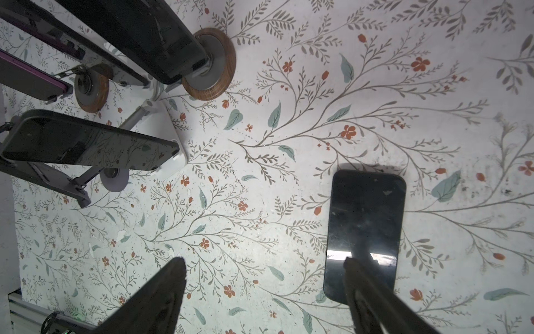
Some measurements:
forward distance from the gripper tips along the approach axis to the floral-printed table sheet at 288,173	5.7 inches
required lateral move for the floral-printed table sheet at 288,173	right
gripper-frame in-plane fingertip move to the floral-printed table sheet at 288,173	1.3 inches to the right; 1.2 inches down
